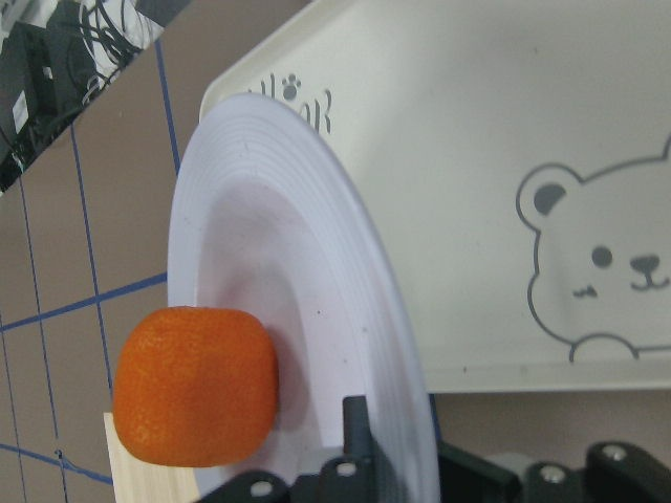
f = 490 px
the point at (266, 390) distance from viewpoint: 23.8 centimetres
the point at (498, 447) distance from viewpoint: 27.6 centimetres
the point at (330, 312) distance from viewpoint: 19.3 centimetres
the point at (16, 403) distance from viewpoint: 88.3 centimetres
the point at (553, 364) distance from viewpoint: 25.2 centimetres
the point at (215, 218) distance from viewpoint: 24.7 centimetres
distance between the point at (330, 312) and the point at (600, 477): 10.9 centimetres
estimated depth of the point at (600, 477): 10.4 centimetres
